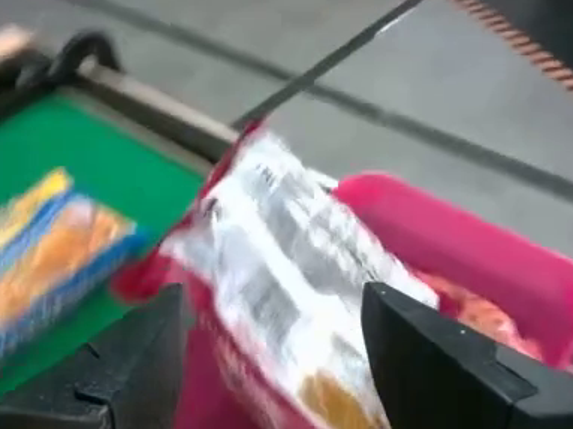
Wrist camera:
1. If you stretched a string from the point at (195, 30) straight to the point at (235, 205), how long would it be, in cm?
229.1 centimetres.
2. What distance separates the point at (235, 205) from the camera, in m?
0.184 metres.
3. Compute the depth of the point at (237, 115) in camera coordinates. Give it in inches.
71.1 inches.
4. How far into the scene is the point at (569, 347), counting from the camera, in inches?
7.7 inches.
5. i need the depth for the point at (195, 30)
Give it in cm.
226.7 centimetres.
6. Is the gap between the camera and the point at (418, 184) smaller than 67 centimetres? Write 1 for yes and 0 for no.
0
